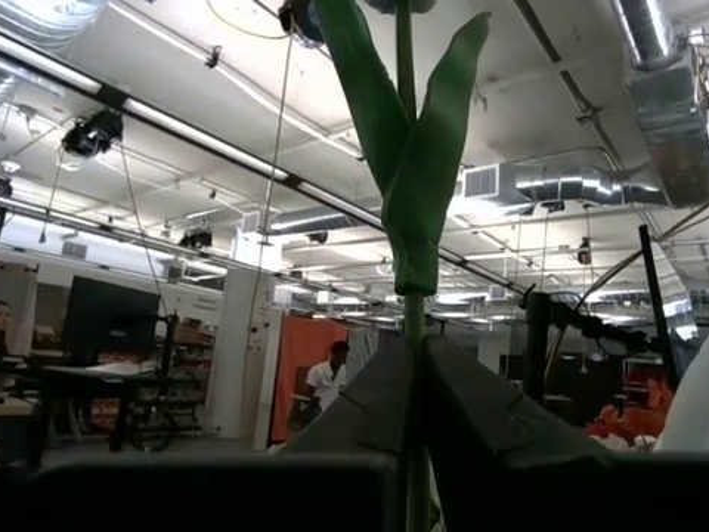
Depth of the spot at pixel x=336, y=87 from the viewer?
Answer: ~3.38 meters.
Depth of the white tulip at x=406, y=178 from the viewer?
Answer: ~0.11 meters.
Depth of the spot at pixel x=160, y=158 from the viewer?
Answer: ~4.62 meters.
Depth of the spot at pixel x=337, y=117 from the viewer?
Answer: ~3.70 meters.
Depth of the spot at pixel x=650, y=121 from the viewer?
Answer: ~2.71 meters.
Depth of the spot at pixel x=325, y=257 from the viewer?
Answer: ~6.05 meters.
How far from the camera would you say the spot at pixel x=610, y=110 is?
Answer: ~3.32 meters.
